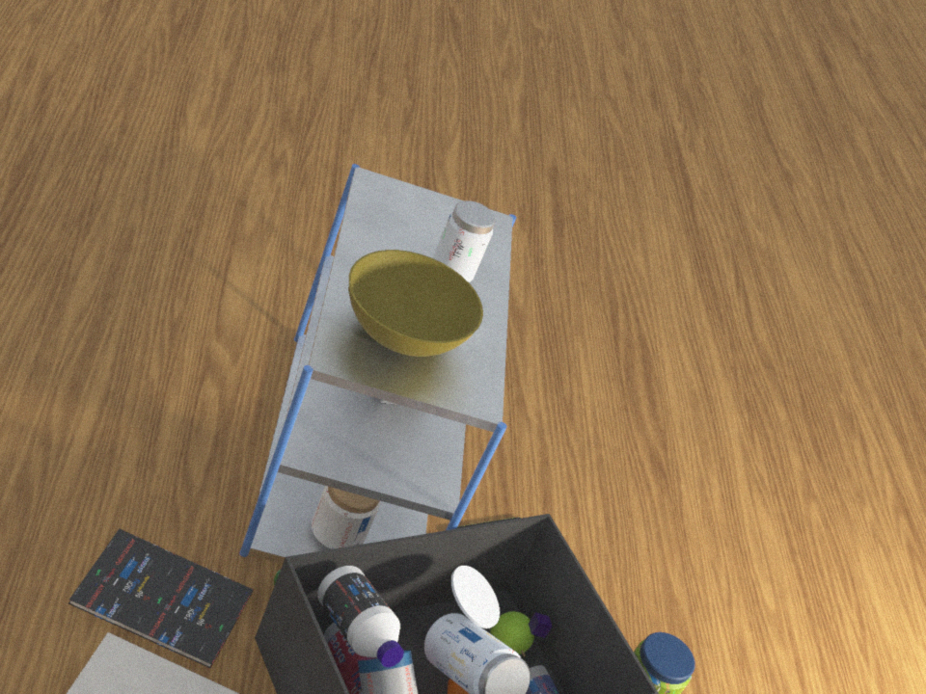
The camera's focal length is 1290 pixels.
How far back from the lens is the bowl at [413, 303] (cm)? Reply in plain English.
The camera is separated from the bowl at [413, 303] by 172cm.
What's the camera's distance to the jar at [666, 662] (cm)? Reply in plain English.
Looking through the camera, the jar at [666, 662] is about 176cm away.
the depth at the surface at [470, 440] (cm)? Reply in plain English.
The range from the camera to the surface at [470, 440] is 212cm.
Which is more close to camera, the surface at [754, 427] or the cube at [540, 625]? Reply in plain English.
Of the surface at [754, 427] and the cube at [540, 625], the one in front from the camera's view is the cube at [540, 625].
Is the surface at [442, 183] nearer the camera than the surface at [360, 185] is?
No
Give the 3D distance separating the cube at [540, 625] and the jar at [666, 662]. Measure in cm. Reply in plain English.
The vector from the cube at [540, 625] to the jar at [666, 662] has a length of 18cm.
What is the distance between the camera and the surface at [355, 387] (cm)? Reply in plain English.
The surface at [355, 387] is at a depth of 159cm.
